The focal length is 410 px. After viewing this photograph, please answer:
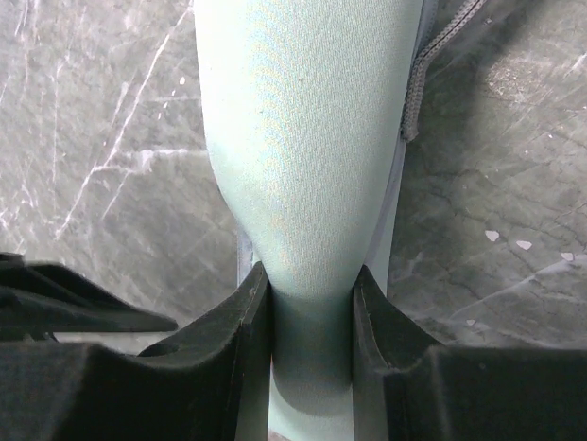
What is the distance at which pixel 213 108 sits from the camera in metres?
0.122

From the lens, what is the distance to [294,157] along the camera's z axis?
0.351 ft

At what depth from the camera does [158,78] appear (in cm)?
23.7

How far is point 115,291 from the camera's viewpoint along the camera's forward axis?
32.6 cm

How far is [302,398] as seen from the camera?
0.123 m

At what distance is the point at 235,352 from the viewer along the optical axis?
77mm

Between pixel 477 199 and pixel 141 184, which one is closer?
pixel 477 199

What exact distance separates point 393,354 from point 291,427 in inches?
3.19

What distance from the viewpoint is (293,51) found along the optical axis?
0.334 feet

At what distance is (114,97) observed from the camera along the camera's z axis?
269 mm

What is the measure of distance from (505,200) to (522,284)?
30 mm

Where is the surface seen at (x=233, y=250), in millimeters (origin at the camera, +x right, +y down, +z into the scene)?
(-32, 16, 228)

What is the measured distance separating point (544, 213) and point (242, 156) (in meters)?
0.098

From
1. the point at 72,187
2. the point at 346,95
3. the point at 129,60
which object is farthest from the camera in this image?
the point at 72,187

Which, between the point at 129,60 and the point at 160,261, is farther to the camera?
the point at 160,261

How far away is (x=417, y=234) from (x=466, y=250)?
0.020m

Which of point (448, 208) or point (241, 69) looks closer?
point (241, 69)

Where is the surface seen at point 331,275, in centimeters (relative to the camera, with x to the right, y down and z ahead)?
(1.0, 1.5, 11.1)

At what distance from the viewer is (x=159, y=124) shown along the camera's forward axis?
24.6 centimetres

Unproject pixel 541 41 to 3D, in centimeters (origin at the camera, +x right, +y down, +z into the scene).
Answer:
(7.5, -5.4, 11.7)

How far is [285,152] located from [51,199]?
0.323 meters

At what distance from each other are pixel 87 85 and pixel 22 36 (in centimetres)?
9.5

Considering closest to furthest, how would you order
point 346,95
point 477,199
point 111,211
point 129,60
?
point 346,95 < point 477,199 < point 129,60 < point 111,211
